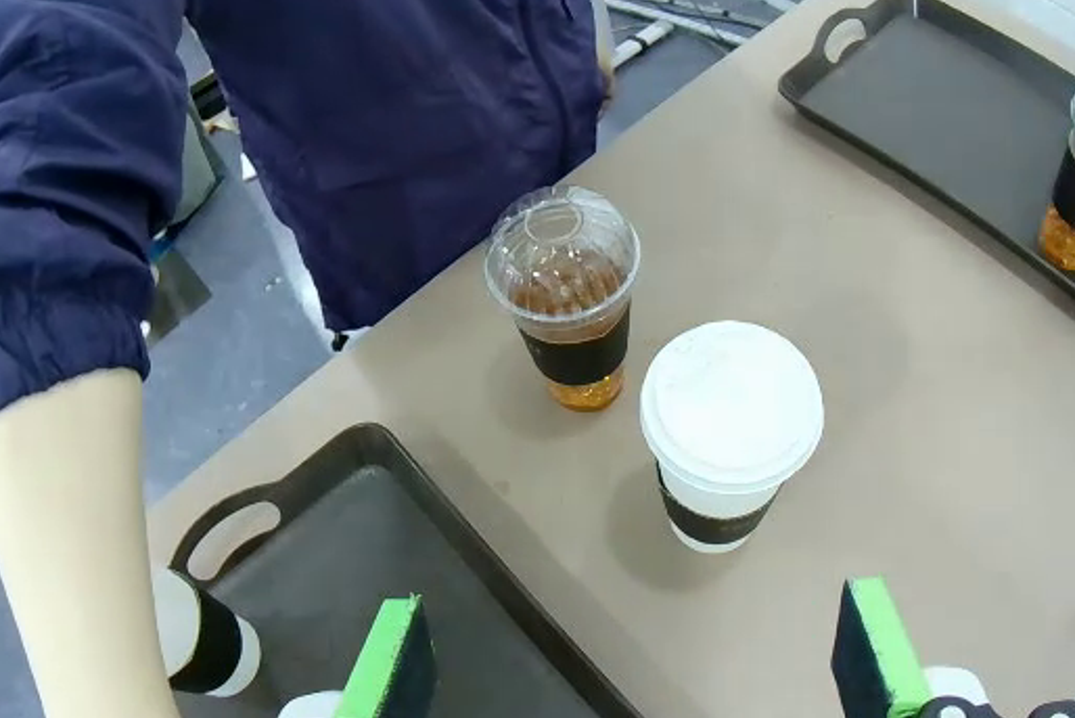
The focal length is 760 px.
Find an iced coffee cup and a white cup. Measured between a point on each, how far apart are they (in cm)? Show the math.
Iced coffee cup: at (563, 256), depth ≈ 43.3 cm
White cup: at (730, 400), depth ≈ 34.7 cm
Offset in the image plane ≈ 10.8 cm
Depth offset = 43.3 − 34.7 = 8.6 cm
Straight-line distance = √(offset in the image plane² + depth offset²) = √(10.8² + 8.6²) = 13.8 cm
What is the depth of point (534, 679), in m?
0.461
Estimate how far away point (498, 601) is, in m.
0.492
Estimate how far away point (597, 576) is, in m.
0.487
